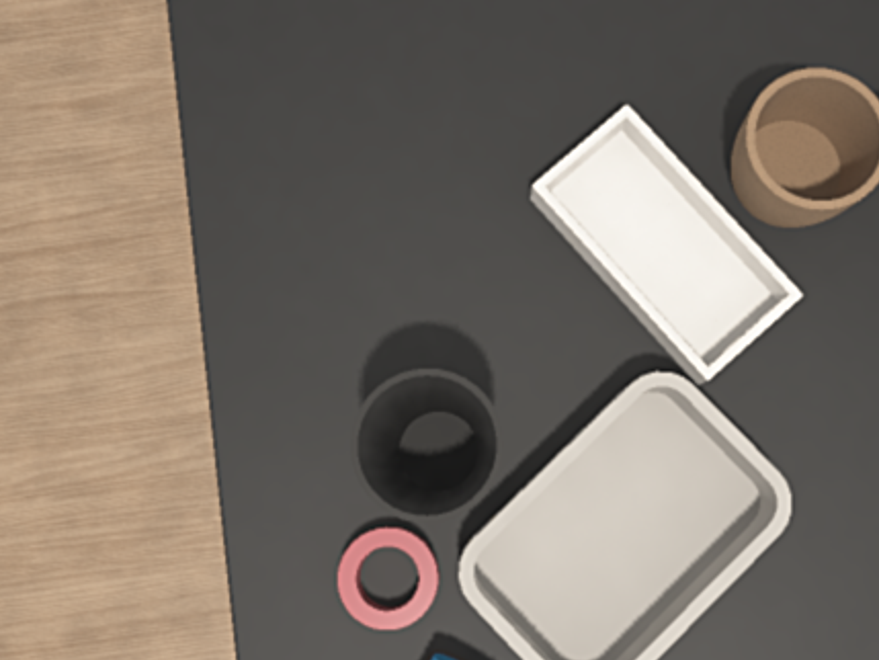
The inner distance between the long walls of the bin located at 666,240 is 6cm.
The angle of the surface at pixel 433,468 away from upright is 90 deg.
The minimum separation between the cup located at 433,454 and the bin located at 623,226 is 10cm.
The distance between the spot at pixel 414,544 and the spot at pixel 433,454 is 5cm.
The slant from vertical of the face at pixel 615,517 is 90 deg.
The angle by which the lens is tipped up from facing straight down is 8 deg.
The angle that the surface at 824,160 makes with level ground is 1 deg.
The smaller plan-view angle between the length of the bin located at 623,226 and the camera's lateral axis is 49 deg.
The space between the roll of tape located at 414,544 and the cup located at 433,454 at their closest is 2cm.
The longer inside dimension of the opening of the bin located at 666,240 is 12cm.
